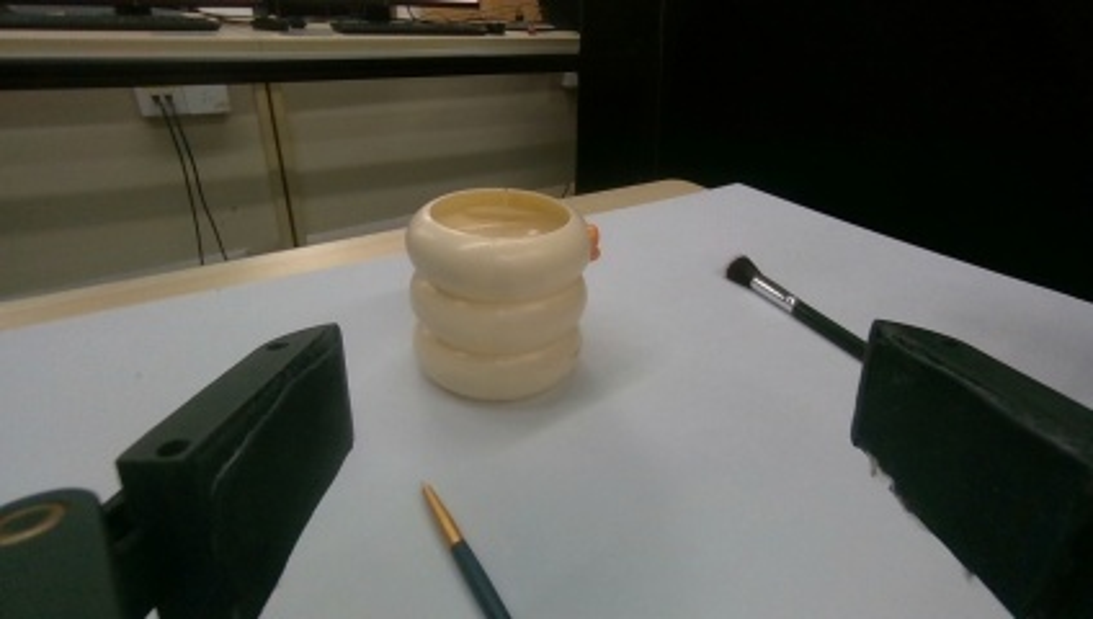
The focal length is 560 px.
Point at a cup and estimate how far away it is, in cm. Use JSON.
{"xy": [503, 248], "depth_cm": 27.4}
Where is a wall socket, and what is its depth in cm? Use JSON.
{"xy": [199, 99], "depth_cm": 122.1}
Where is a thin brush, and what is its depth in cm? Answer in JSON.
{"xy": [741, 272], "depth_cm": 46.5}
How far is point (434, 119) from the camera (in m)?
1.628
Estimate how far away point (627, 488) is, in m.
0.270
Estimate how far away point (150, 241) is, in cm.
128.8
